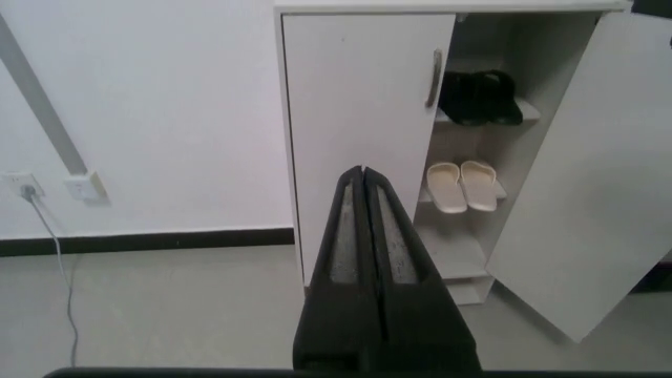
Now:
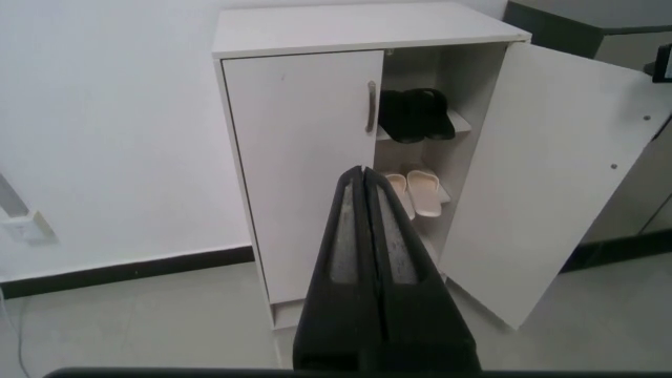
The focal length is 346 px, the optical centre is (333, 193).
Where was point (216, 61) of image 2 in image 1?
[277, 16]
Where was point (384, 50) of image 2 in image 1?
[456, 15]
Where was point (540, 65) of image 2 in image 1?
[639, 39]
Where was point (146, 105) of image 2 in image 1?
[202, 73]
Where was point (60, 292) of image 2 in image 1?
[108, 253]
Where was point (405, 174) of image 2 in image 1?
[459, 164]
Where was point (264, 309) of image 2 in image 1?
[298, 291]
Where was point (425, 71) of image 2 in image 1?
[491, 55]
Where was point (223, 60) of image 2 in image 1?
[283, 15]
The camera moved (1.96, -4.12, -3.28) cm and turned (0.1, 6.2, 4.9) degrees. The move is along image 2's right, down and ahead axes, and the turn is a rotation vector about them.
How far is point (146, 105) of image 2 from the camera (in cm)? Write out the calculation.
In image 1: (202, 73)
Lens distortion: small
With the camera's turn undone = (202, 73) rotated by (-0.1, -6.2, -4.9) degrees = (147, 81)
Parallax in y = 81 - 105 = -24 px
Pixels from centre = 81 - 193 = -112 px
Depth = (focal length * move down - pixels from centre * move ahead) / parallax = (346 * (-4.12) - (-112) * (-3.28)) / (-24) = (-1425.52 - 367.36) / (-24) = -1792.88 / (-24) = 74.7 cm
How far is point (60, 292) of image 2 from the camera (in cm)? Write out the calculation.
In image 1: (108, 253)
Lens distortion: small
With the camera's turn undone = (108, 253) rotated by (-0.1, -6.2, -4.9) degrees = (57, 281)
Parallax in y = 281 - 292 = -11 px
Pixels from centre = 281 - 193 = 88 px
Depth = (focal length * move down - pixels from centre * move ahead) / parallax = (346 * (-4.12) - 88 * (-3.28)) / (-11) = (-1425.52 - (-288.64)) / (-11) = -1136.88 / (-11) = 103.4 cm
